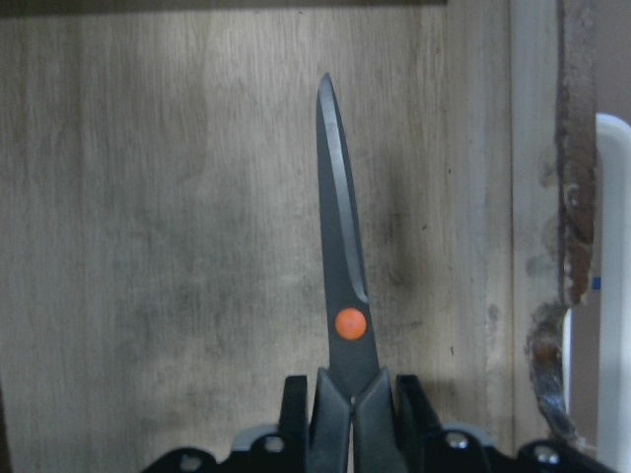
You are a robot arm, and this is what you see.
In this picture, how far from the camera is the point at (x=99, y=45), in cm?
18.6 cm
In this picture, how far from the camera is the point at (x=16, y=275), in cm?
19.1 cm
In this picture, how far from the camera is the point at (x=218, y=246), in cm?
19.4 cm
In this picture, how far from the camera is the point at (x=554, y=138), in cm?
13.1 cm
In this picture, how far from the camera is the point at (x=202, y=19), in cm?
18.8 cm
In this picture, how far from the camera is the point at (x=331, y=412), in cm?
13.9 cm
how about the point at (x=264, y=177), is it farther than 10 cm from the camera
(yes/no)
yes
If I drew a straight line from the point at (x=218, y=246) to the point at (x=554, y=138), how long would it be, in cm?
13.0 cm
